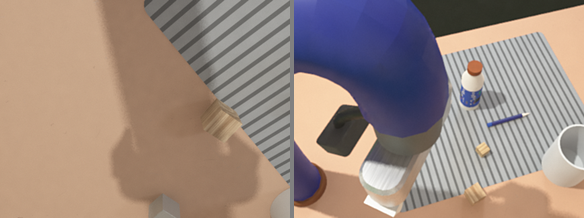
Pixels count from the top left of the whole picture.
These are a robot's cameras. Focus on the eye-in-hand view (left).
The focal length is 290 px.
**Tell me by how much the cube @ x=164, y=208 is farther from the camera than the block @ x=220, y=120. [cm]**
6.9 cm

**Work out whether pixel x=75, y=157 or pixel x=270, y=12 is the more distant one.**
Pixel x=75, y=157

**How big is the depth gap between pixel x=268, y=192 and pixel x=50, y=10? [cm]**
9.9 cm

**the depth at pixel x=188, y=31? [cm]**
30.3 cm

